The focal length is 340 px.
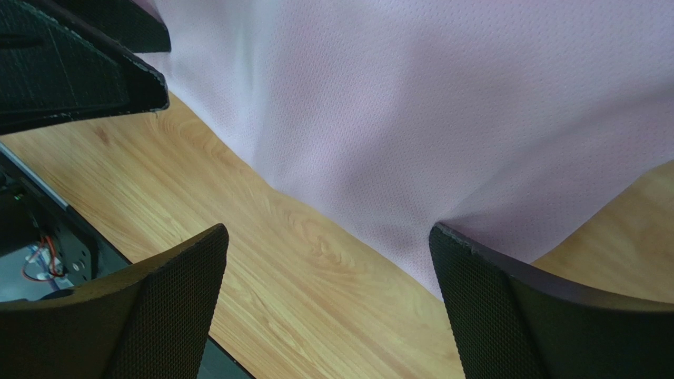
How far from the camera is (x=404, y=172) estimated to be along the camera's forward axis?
150 mm

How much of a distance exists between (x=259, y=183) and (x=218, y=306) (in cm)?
12.9

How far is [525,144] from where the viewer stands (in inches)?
4.84

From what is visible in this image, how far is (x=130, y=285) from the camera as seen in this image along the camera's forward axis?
3.19 inches

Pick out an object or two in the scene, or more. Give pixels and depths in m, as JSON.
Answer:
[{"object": "pink cloth", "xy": [443, 102], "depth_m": 0.131}]

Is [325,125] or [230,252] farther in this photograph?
[230,252]

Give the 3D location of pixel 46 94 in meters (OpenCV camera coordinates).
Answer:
(-0.085, -0.028, 0.099)

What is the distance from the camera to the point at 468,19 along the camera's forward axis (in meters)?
0.12

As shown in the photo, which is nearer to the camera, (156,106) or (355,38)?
(156,106)

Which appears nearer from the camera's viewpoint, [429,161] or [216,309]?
[429,161]

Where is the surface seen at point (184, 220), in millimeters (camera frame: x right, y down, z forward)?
(-108, 23, 246)

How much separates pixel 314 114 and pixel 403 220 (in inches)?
2.56

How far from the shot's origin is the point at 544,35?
0.357 feet

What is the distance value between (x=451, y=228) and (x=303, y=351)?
0.15 meters

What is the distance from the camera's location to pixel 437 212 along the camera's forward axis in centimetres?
14.9

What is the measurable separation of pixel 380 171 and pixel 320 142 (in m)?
0.03

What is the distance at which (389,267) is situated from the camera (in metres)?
0.17

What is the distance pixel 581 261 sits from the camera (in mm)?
128
